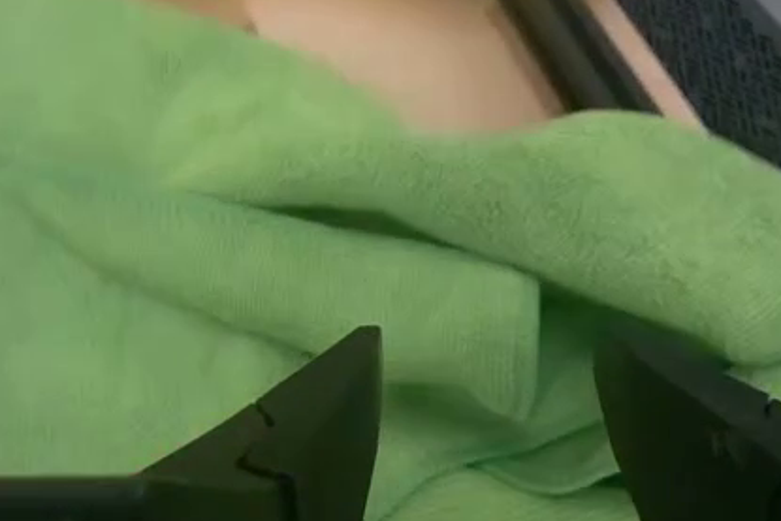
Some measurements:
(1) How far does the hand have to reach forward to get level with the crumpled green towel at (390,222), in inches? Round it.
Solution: 2 inches
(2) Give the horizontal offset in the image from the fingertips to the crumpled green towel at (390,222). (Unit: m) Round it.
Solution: 0.02 meters left
